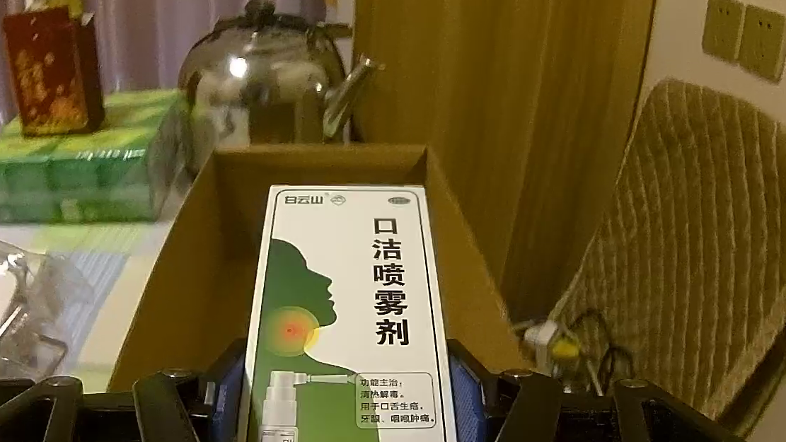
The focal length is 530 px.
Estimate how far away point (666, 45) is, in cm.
70.8
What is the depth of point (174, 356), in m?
0.338
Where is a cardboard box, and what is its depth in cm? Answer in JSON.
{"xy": [178, 300], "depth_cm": 36.4}
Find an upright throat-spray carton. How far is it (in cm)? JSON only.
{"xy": [348, 336], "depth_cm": 12.9}
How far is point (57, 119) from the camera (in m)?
0.594
